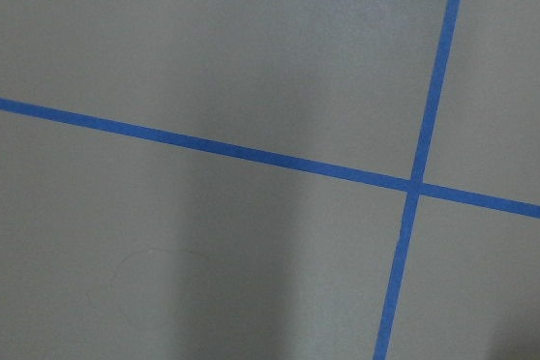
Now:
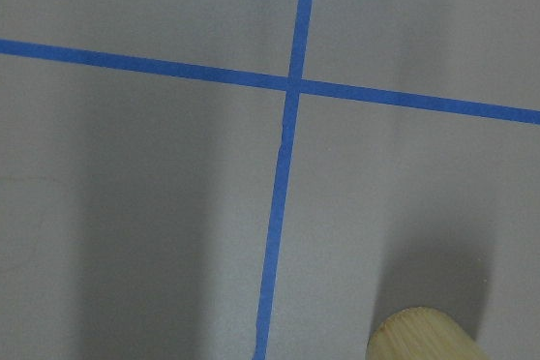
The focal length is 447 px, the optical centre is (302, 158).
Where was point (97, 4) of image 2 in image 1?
[250, 107]
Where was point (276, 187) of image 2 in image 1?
[391, 277]
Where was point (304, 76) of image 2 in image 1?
[424, 181]
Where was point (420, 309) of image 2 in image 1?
out of view
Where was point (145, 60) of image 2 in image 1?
[286, 157]
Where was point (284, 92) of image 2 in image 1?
[405, 193]
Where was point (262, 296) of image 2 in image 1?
out of view
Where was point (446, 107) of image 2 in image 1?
out of view
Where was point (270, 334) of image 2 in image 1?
out of view
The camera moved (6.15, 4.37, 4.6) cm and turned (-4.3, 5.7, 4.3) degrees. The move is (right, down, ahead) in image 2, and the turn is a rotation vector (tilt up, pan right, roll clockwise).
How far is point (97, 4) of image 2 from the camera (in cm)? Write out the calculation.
Same point in image 1: (250, 107)
Lens distortion: small
With the camera's turn undone = (250, 107) rotated by (4.3, -5.7, -4.3) degrees = (198, 77)
Disparity in x = 198 - 97 = 101 px
Pixels from centre = 198 - 302 = -104 px
Depth = (focal length × move right - pixels from centre × move ahead) / disparity = (447 × 6.15 - (-104) × 4.6) / 101 = (2749.05 - (-478.4)) / 101 = 3227.45 / 101 = 32.0 cm
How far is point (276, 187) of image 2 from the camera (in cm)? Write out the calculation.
Same point in image 1: (391, 277)
Lens distortion: small
With the camera's turn undone = (391, 277) rotated by (4.3, -5.7, -4.3) degrees = (352, 235)
Disparity in x = 352 - 276 = 76 px
Pixels from centre = 352 - 302 = 50 px
Depth = (focal length × move right - pixels from centre × move ahead) / disparity = (447 × 6.15 - 50 × 4.6) / 76 = (2749.05 - 230) / 76 = 2519.05 / 76 = 33.1 cm
